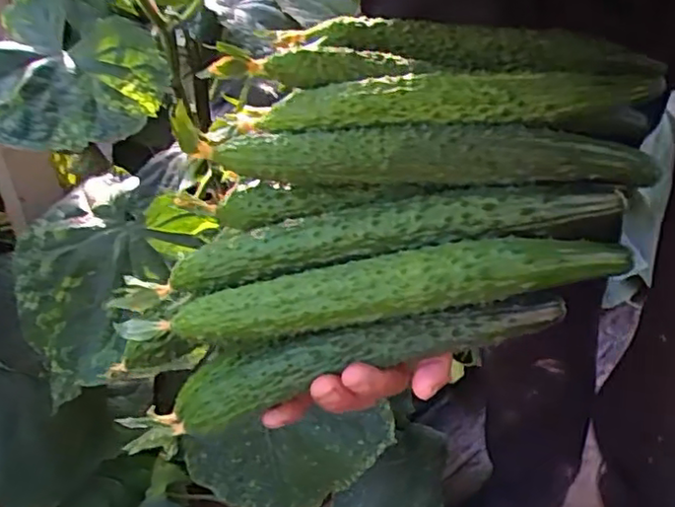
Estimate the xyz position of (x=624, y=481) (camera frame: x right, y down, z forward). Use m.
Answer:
(0.339, 0.270, 0.785)

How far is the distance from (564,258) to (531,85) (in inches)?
4.12

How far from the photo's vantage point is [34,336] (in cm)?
69.3

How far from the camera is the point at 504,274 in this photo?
0.34 meters

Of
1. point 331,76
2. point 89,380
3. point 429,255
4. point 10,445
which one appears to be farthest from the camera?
point 10,445

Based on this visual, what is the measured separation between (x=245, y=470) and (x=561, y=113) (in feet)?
1.75

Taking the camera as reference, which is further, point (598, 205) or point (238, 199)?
point (238, 199)

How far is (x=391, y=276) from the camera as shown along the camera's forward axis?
35.2 cm

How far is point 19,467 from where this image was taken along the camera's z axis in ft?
2.31

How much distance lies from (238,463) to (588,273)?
0.52 m

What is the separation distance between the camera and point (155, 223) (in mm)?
677

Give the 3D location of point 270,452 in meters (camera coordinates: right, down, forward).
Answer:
(-0.073, 0.217, 0.724)

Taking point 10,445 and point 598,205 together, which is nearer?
point 598,205

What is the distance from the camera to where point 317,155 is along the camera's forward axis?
36.8 cm

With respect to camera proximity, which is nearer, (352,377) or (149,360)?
(352,377)

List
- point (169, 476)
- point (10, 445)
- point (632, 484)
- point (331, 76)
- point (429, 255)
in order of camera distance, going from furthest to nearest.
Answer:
point (169, 476) > point (632, 484) > point (10, 445) > point (331, 76) > point (429, 255)

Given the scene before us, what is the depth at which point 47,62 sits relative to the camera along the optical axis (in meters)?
0.57

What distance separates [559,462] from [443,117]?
60.9 centimetres

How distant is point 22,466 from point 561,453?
629 millimetres

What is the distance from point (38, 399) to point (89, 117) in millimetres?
362

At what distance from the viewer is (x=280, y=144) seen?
0.38 m

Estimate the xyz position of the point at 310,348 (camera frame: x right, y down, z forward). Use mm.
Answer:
(-15, 53, 368)

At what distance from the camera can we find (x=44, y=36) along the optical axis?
0.61 m
